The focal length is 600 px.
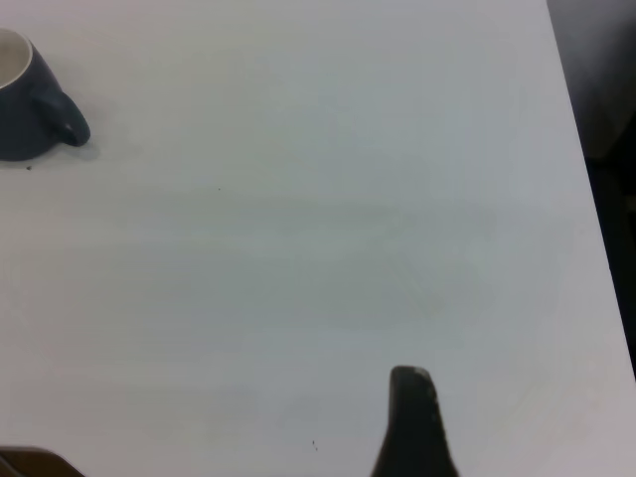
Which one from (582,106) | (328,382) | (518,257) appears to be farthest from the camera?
(582,106)

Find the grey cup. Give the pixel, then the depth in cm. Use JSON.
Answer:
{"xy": [30, 99], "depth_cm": 50.2}

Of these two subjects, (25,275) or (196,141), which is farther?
(196,141)

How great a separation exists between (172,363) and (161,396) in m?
0.026

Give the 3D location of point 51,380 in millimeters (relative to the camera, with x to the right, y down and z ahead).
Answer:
(-199, 104, 465)

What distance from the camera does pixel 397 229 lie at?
0.541m

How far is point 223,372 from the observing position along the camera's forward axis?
0.472m

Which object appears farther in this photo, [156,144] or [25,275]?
[156,144]

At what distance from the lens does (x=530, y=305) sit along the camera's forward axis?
0.509 metres

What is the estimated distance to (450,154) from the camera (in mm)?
583

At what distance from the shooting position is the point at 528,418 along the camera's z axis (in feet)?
1.520

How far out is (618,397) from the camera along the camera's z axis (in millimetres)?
474

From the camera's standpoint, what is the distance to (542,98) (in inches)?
24.43

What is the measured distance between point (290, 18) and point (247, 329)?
36.3 cm

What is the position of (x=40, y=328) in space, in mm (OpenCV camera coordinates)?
(-216, 68, 485)

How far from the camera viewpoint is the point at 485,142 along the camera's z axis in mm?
591

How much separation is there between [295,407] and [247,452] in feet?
0.155

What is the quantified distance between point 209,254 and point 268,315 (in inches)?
3.03
